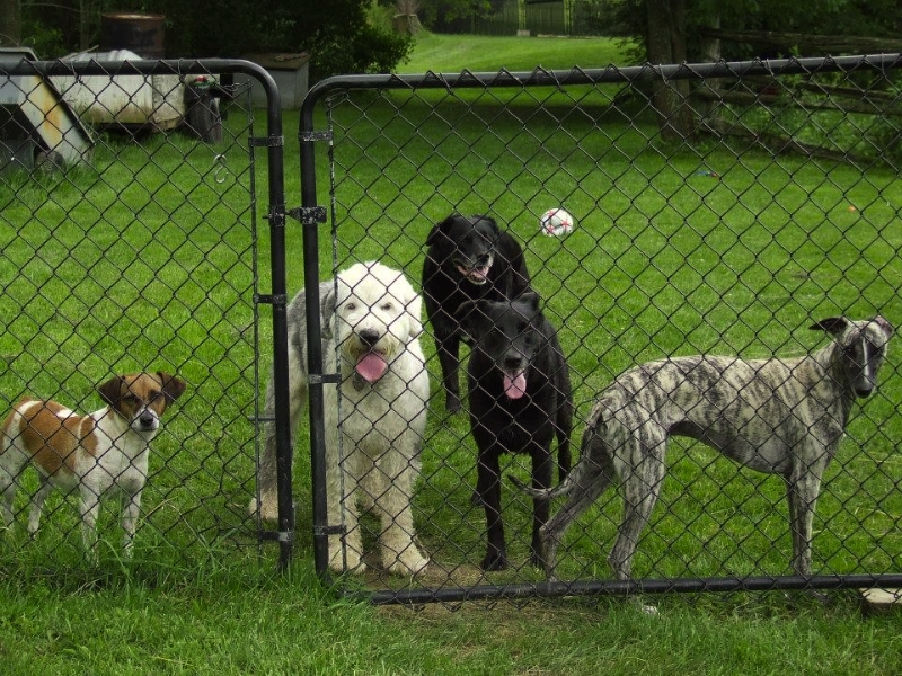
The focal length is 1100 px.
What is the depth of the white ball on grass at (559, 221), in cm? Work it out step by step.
Opposite edges: (539, 223), (574, 223)
Physical size ~ 30.7 cm
Size in pixels = 574 - 539 = 35 px
Distance from the camera = focal length * physical size / size in pixels = 1100 * 30.7 / 35 = 964.9 cm
